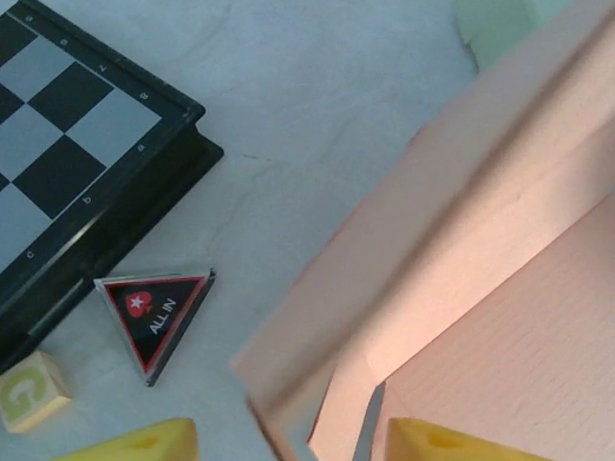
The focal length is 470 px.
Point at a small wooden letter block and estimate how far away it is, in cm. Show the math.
Location: (30, 392)
Edges: (11, 367), (47, 418)
Size in the image = √((47 - 11)² + (418 - 367)²) = 62 px
Real size ≈ 3.3 cm
Depth = focal length × real size / size in the image = 470 × 3.3 / 62 = 25.0 cm
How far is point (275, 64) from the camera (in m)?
0.314
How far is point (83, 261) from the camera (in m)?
0.251
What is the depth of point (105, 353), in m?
0.251
